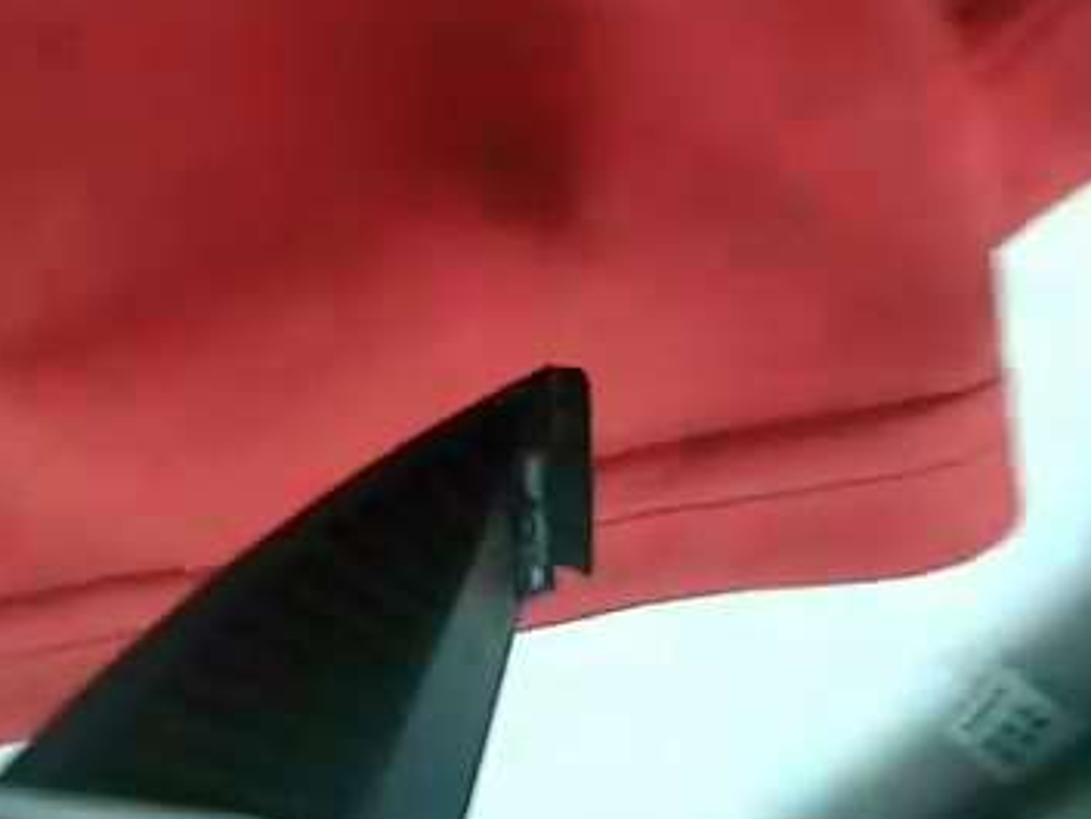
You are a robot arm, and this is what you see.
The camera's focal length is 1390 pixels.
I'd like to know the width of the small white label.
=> 1.5 centimetres
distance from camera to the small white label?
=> 19.6 centimetres
